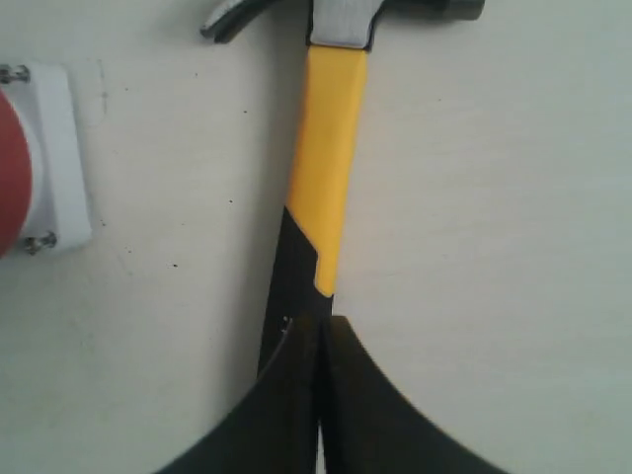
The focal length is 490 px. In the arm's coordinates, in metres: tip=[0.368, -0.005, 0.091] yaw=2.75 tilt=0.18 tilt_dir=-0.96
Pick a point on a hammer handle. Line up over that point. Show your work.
Hammer handle: pixel (306, 264)
Spot straight below the gripper: (351, 232)
Offset right in the picture ≈ -0.018 m
Offset up in the picture ≈ -0.009 m
Picture right, in the arm's axes = (cos(yaw), sin(yaw)) = (cos(2.75), sin(2.75)) = (-0.924, 0.382)
Picture up, in the arm's axes = (-sin(yaw), cos(yaw)) = (-0.382, -0.924)
Move = offset right × picture right + offset up × picture up = -0.018 × (-0.924, 0.382) + (-0.009) × (-0.382, -0.924) = (0.020, 0.001) m
Goal = tip + move = (0.368, -0.005) + (0.020, 0.001) = (0.388, -0.004) m
Length of the move = √(0.020² + 0.001²) = 0.02002 m
Already lined up (within 0.02 m)? 0.02002 ≥ 0.02, so no
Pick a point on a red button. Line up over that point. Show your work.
Red button: pixel (16, 185)
Spot straight below the gripper: (351, 232)
Offset right in the picture ≈ -0.138 m
Offset up in the picture ≈ 0.022 m
Picture right, in the arm's axes = (cos(yaw), sin(yaw)) = (cos(2.75), sin(2.75)) = (-0.924, 0.382)
Picture up, in the arm's axes = (-sin(yaw), cos(yaw)) = (-0.382, -0.924)
Move = offset right × picture right + offset up × picture up = -0.138 × (-0.924, 0.382) + 0.022 × (-0.382, -0.924) = (0.119, -0.073) m
Goal = tip + move = (0.368, -0.005) + (0.119, -0.073) = (0.487, -0.078) m
Length of the move = √(0.119² + (-0.073)²) = 0.140 m
Already lined up (within 0.02 m)? 0.140 ≥ 0.02, so no
